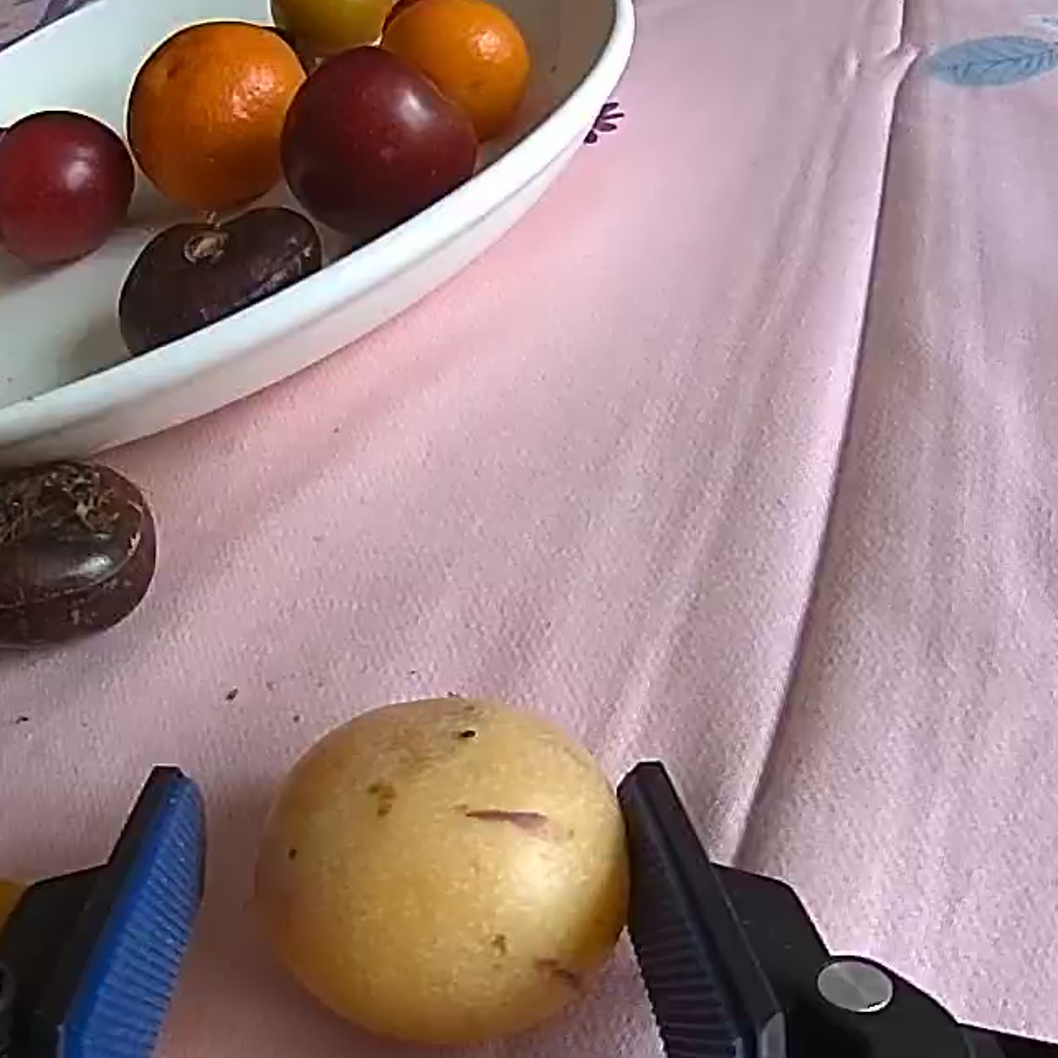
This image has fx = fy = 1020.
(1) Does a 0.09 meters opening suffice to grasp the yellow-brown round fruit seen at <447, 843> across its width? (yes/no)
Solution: Yes.
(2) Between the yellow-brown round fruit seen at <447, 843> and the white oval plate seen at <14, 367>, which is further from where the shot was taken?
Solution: The white oval plate.
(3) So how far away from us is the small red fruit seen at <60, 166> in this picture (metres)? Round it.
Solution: 0.23 meters.
